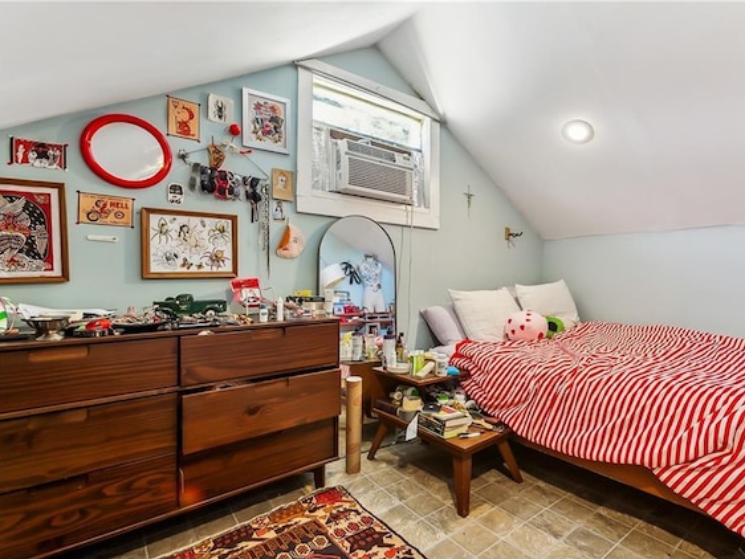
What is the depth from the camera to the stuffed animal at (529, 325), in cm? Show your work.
Edges: (504, 325), (548, 325)
Actual size parallel to the image plane ≈ 30.9 cm
Size in pixels = 548 - 504 = 44 px
Focal length ≈ 390 px
Distance = focal length · actual size / size in pixels = 390 · 30.9 / 44 = 273.9 cm
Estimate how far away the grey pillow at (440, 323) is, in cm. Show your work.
Edges: (432, 305), (453, 344)
Actual size parallel to the image plane ≈ 31.0 cm
Size in pixels = √((453 - 432)² + (344 - 305)²) = 44 px
Distance = focal length · actual size / size in pixels = 390 · 31.0 / 44 = 274.8 cm
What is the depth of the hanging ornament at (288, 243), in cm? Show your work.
Edges: (292, 224), (279, 257)
Actual size parallel to the image plane ≈ 20.3 cm
Size in pixels = √((292 - 279)² + (257 - 224)²) = 35 px
Distance = focal length · actual size / size in pixels = 390 · 20.3 / 35 = 226.2 cm
